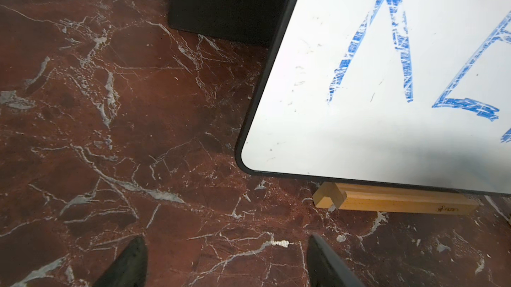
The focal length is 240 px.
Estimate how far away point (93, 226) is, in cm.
20.2
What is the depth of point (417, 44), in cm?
17.6
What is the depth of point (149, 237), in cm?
21.2
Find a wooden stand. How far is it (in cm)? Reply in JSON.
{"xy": [350, 197], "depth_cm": 22.7}
